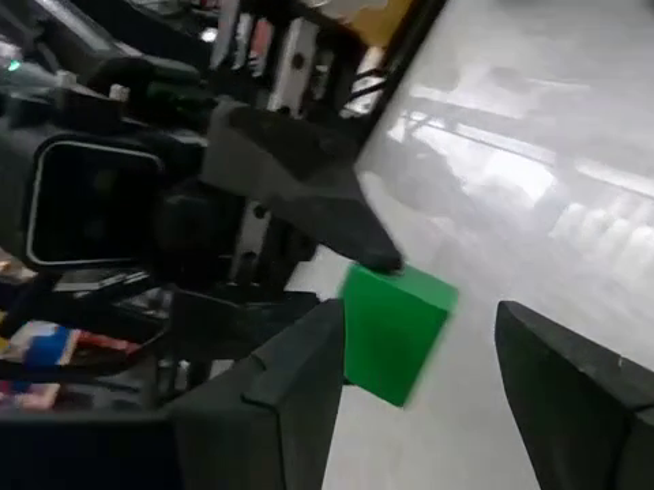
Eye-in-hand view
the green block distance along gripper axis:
1.5 centimeters
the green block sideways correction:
left 0.6 centimeters
